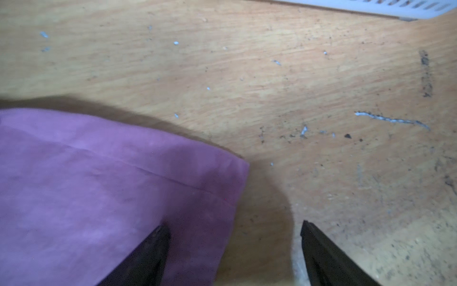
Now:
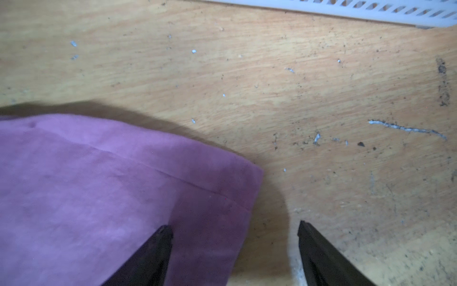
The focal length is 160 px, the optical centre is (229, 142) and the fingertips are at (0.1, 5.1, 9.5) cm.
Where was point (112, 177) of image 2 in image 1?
[88, 176]
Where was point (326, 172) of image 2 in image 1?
[314, 165]
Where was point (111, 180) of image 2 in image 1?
[87, 179]
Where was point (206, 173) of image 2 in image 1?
[189, 169]
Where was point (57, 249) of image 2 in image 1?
[27, 256]
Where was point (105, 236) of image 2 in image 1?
[81, 239]
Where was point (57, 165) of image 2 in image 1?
[27, 165]
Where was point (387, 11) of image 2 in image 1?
[372, 1]
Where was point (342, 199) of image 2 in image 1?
[330, 192]
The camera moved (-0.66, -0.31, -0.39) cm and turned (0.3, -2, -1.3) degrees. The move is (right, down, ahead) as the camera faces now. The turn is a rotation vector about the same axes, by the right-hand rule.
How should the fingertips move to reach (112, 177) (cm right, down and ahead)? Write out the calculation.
Same point in image 1: (88, 176)
Lens distortion: small
Without the rotation = (88, 176) rotated by (-0.3, 2, 1.3) degrees = (97, 173)
Parallax in x = 97 - 112 = -15 px
Pixels from centre = 97 - 229 = -132 px
Depth = (focal length * move right - pixels from centre * move ahead) / parallax = (160 * (-0.66) - (-132) * (-0.39)) / (-15) = (-105.6 - 51.48) / (-15) = -157.08 / (-15) = 10.5 cm
Right of the camera = (x - centre x) * depth / focal length = (112 - 229) * 10.5 / 160 = -7.7 cm
Down from the camera = (y - centre y) * depth / focal length = (177 - 142) * 10.5 / 160 = 2.3 cm
Offset = (right, down, depth) - fingertips = (-7.7, 2.3, 10.5) - (0.1, 5.1, 9.5) = (-7.8, -2.8, 1.0) cm
Between the fingers? no
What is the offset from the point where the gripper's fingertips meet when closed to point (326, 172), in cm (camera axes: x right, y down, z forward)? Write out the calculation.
Same point in image 1: (314, 165)
Lens distortion: small
Without the rotation = (314, 165) rotated by (-0.3, 2, 1.3) degrees = (321, 168)
Parallax in x = 321 - 326 = -5 px, too small to triangulate
Depth by eye: about 11.8 cm
Right of the camera = (x - centre x) * depth / focal length = (326 - 229) * 11.8 / 160 = 7.2 cm
Down from the camera = (y - centre y) * depth / focal length = (172 - 142) * 11.8 / 160 = 2.2 cm
Offset = (right, down, depth) - fingertips = (7.2, 2.2, 11.8) - (0.1, 5.1, 9.5) = (7.1, -2.9, 2.3) cm
Between the fingers? no
